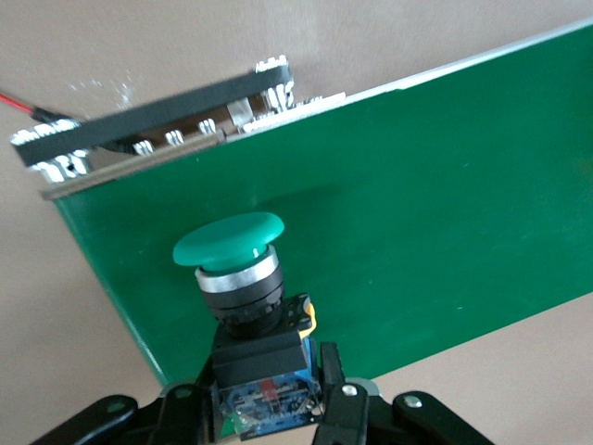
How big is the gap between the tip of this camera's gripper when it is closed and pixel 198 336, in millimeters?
43

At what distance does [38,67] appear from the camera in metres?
0.188

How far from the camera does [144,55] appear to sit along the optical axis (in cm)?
19.5

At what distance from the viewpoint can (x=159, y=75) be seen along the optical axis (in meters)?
0.199

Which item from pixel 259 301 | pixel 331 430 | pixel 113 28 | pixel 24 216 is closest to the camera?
pixel 331 430

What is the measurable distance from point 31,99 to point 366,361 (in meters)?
0.230

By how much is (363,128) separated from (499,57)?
0.225ft

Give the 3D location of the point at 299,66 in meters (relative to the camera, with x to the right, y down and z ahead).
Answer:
(0.000, -0.094, 0.211)

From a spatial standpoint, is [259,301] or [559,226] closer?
[259,301]

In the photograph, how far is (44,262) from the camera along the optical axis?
0.720 feet

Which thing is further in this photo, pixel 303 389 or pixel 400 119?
pixel 400 119

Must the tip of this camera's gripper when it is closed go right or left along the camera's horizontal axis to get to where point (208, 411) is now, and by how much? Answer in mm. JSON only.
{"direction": "left", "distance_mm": 20}

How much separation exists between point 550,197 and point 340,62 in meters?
0.138

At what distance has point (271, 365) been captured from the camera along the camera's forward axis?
0.118 m

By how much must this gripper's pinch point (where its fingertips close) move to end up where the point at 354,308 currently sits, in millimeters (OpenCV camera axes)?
(39, -20, 21)

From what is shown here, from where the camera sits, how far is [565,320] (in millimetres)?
316

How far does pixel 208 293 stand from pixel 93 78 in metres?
0.153

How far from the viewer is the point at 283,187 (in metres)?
0.159

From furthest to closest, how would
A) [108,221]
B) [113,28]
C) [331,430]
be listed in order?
1. [113,28]
2. [108,221]
3. [331,430]

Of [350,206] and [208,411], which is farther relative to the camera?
[350,206]

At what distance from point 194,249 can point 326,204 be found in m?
0.069

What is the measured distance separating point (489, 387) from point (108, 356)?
320 mm

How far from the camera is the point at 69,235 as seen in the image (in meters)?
0.218

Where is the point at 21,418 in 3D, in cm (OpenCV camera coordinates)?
(-19.4, 13.4, 24.9)

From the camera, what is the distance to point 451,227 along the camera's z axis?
0.180 metres

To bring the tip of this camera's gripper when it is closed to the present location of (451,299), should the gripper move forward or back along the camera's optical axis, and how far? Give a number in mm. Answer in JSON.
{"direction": "forward", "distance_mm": 29}

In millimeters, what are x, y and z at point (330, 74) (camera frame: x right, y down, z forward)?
(18, -91, 215)
